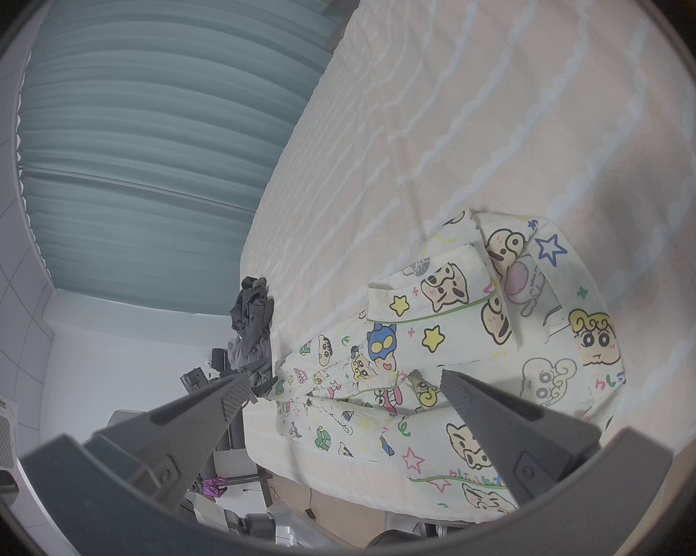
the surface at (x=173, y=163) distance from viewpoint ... 1.028m
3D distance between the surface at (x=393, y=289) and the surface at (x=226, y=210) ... 1.718m
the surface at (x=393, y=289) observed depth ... 0.225m
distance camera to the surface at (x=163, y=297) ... 1.902m
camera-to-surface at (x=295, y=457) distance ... 0.392m
